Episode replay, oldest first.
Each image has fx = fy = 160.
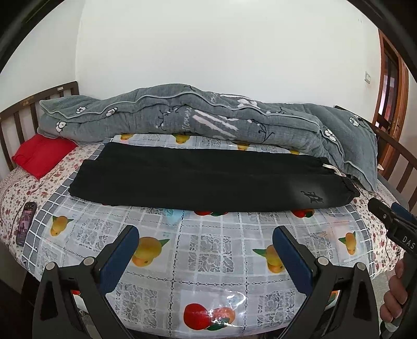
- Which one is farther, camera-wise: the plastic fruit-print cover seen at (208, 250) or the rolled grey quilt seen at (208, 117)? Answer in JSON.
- {"answer": "rolled grey quilt"}
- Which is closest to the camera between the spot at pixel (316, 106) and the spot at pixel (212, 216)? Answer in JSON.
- {"answer": "spot at pixel (212, 216)"}
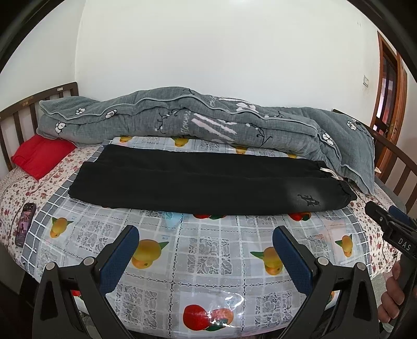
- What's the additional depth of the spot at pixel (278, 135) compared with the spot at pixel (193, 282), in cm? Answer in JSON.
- {"answer_cm": 35.4}
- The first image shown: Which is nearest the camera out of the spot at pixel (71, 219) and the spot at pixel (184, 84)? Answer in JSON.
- {"answer": "spot at pixel (71, 219)"}
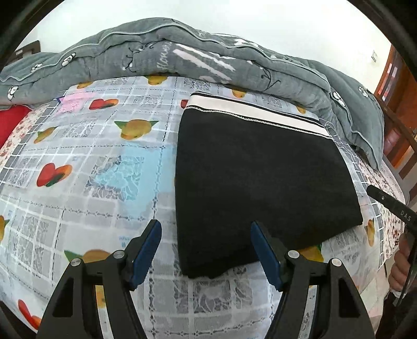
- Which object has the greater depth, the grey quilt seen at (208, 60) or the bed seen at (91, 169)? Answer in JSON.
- {"answer": "grey quilt"}
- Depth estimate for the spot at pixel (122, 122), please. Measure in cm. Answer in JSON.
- {"answer_cm": 26.7}
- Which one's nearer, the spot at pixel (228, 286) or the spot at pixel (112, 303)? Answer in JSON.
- {"answer": "spot at pixel (112, 303)"}
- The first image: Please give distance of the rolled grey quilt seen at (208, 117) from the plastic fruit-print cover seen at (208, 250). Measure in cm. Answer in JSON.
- {"answer_cm": 46.7}
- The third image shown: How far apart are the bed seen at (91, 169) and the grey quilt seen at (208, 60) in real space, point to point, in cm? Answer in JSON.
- {"answer_cm": 37.9}
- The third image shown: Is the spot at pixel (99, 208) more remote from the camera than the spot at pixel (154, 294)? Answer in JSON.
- {"answer": true}
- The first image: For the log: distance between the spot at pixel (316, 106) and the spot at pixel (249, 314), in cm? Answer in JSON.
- {"answer_cm": 95.2}
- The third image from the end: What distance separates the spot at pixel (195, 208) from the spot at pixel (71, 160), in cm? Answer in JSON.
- {"answer_cm": 55.7}
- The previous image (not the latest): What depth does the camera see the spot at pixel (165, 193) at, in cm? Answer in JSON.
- {"answer_cm": 37.1}
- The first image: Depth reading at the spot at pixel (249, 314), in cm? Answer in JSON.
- {"answer_cm": 17.8}
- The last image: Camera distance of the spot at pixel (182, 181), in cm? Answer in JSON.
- {"answer_cm": 18.9}
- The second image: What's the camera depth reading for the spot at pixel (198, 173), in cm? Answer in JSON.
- {"answer_cm": 43.5}
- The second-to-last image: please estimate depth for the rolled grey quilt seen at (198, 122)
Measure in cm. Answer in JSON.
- {"answer_cm": 57.4}
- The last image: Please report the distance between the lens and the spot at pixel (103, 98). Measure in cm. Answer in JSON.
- {"answer_cm": 31.6}
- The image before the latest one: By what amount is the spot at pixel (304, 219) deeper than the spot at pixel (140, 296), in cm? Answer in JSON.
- {"answer_cm": 16.1}
